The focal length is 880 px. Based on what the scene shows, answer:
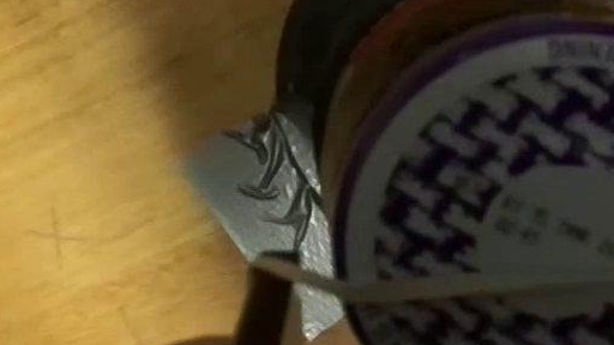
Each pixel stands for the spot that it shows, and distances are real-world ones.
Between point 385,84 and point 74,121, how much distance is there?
150 millimetres

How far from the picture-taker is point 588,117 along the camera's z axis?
0.123 m

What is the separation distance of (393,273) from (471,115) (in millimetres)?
27

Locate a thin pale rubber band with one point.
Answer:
(487, 286)

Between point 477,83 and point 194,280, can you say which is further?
point 194,280

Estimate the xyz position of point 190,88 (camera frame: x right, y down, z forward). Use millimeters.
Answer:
(-34, -25, 262)

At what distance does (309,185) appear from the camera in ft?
0.864

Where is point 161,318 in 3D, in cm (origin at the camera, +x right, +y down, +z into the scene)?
(-4.5, 4.6, 28.2)

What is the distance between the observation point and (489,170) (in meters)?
0.126

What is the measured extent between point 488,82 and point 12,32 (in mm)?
179

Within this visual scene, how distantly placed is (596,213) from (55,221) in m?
0.190

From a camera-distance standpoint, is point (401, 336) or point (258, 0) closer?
point (401, 336)

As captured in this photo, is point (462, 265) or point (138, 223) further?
point (138, 223)

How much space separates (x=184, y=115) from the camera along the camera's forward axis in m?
0.264

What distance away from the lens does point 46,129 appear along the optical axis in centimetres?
26.7

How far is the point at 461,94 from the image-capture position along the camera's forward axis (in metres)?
0.122

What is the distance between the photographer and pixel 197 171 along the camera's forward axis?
0.268 metres

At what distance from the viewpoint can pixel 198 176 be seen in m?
0.269
